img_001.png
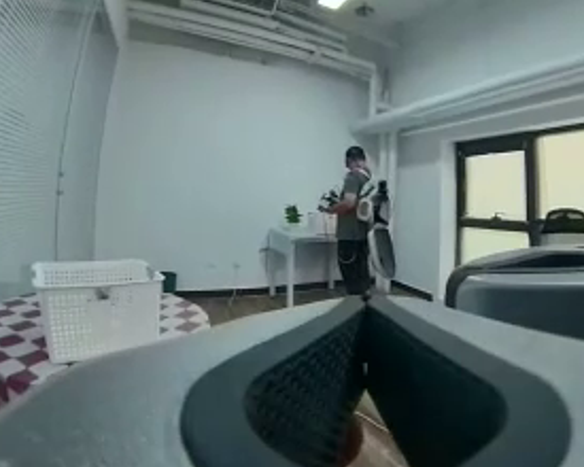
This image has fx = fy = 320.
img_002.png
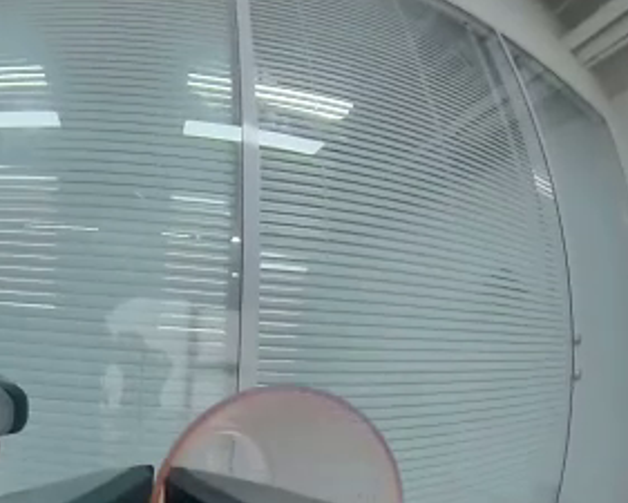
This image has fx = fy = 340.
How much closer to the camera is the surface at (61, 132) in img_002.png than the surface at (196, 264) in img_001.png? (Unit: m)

2.96 m

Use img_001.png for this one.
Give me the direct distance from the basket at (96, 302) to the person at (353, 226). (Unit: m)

2.01 m

